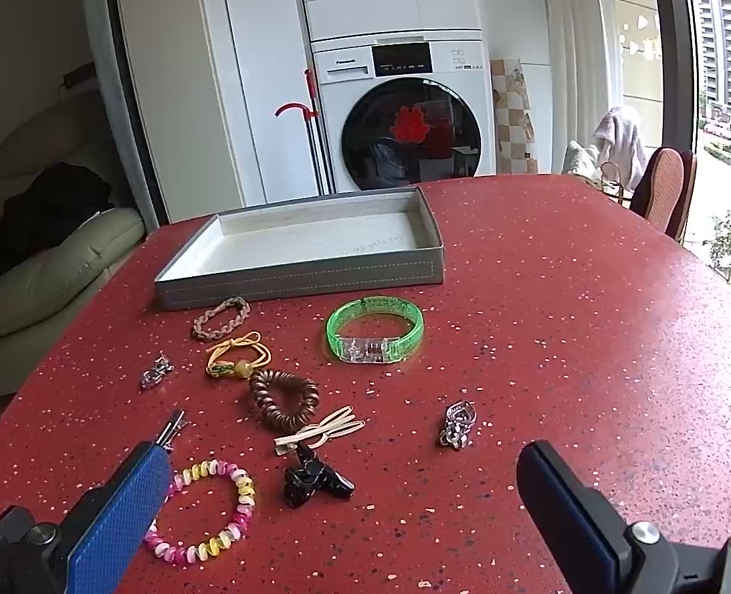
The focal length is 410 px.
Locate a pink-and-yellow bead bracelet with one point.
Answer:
(205, 514)

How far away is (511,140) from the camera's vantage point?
142.7 centimetres

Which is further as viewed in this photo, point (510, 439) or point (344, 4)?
point (344, 4)

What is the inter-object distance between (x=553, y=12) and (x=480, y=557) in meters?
1.50

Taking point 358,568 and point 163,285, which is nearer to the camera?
point 358,568

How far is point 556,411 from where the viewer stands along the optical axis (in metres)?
0.23

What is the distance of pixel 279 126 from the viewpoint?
4.479ft

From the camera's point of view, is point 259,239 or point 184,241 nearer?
point 259,239

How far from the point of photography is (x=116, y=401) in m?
0.28

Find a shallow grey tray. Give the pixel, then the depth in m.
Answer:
(299, 276), 0.378 m

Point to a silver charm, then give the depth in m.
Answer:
[457, 425], 0.226 m

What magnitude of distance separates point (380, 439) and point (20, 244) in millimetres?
1381

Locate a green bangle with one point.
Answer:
(374, 330)

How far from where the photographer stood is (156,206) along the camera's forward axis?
1187 mm

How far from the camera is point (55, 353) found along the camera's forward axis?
1.197 feet

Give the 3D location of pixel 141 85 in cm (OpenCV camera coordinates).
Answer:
(-64.8, -64.6, 97.4)

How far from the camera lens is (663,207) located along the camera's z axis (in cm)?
76.7

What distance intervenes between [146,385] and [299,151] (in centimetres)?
127.8

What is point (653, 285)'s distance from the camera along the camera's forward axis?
1.106 ft

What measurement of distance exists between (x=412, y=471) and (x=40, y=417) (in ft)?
1.08

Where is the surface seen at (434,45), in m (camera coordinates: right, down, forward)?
(0.244, -0.861, 1.203)
